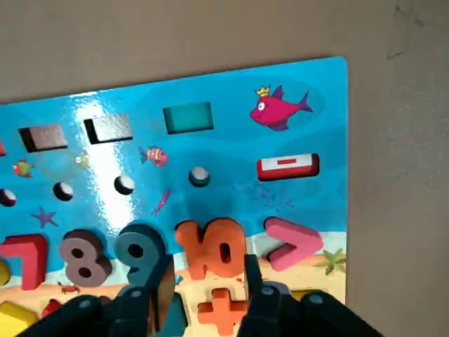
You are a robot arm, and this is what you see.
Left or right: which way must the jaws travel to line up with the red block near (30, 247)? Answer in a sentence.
For alignment with the red block near (30, 247), the direction of travel is left.

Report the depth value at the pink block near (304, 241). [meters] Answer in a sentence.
Judging by eye, the pink block near (304, 241) is 0.159 m from the camera.

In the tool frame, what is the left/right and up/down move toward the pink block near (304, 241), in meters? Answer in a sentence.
Depth aside, aligning with the pink block near (304, 241) needs a move of 0.055 m to the right and 0.012 m up.

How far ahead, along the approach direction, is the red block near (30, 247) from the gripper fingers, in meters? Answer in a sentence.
The approach-axis offset between the TCP and the red block near (30, 247) is 0.017 m.

